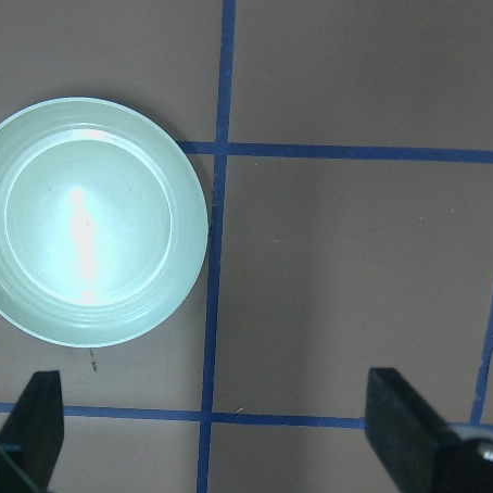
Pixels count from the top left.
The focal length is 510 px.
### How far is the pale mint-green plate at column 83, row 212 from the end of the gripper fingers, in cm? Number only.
28.0

